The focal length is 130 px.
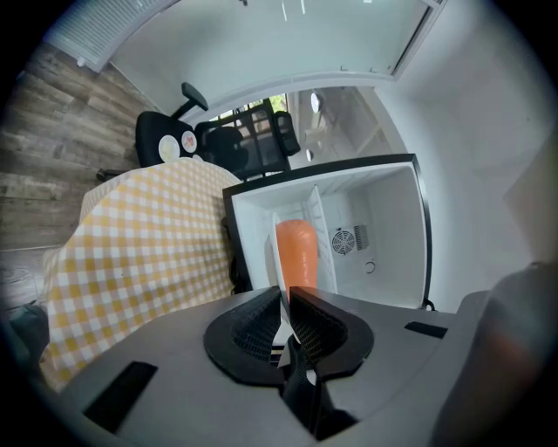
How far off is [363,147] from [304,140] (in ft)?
5.266

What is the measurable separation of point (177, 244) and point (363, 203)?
519 millimetres

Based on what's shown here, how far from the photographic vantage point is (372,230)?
41.9cm

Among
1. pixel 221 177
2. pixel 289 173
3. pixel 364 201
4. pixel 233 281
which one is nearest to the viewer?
pixel 289 173

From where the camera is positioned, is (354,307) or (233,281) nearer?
(354,307)

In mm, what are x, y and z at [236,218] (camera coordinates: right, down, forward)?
(-92, -8, 259)

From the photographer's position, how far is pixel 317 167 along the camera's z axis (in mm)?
235

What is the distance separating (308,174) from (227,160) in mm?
798

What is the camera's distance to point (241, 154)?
33.10 inches

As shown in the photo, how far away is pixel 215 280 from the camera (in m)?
0.227

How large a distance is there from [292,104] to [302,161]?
183.7 cm

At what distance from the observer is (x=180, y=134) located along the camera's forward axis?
0.510 metres

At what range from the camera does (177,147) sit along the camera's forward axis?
489 mm

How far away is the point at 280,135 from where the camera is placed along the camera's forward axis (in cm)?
88.8

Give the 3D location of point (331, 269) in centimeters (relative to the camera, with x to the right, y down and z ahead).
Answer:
(11.1, 10.5, 27.6)

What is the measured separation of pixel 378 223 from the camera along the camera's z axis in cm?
39.6

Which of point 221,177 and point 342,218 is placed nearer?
point 221,177
